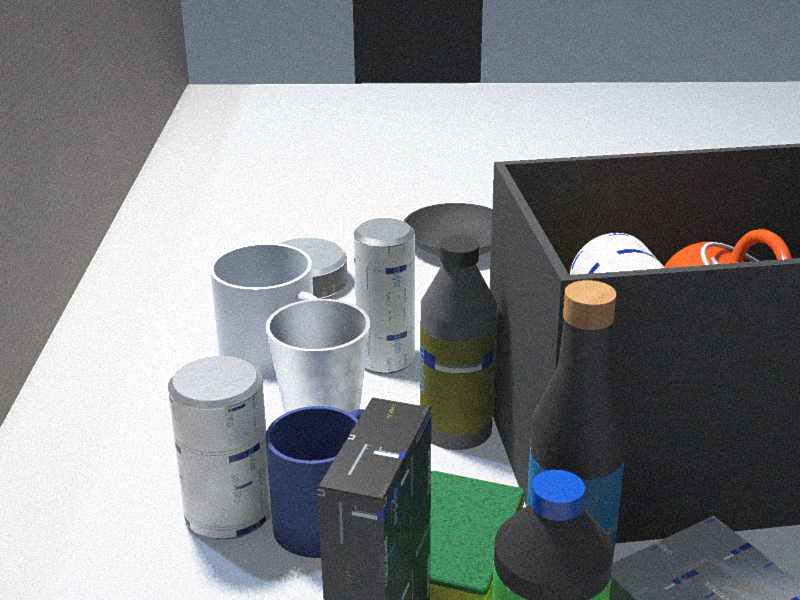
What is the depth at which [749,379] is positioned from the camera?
0.76 m

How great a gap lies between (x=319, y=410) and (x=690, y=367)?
265 mm

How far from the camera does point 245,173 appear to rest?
1.44 m

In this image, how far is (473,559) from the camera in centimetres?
75.2

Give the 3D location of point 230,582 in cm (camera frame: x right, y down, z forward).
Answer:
(-11.8, 19.7, 78.6)

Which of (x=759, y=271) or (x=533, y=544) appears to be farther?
(x=759, y=271)

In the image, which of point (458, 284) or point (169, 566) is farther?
point (458, 284)

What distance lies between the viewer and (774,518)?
2.717 feet

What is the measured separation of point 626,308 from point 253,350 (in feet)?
1.30

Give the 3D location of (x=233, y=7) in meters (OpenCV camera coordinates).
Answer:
(-0.691, -1.213, 4.684)

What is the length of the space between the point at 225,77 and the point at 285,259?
9.650 ft

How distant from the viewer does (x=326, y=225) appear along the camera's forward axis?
129.7 centimetres

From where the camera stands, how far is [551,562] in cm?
63.9

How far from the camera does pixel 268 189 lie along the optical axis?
4.560 ft

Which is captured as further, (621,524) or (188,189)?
(188,189)

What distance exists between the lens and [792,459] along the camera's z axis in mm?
803

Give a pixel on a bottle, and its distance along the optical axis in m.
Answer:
[458, 348], 0.872 m

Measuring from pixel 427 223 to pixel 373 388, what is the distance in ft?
1.05
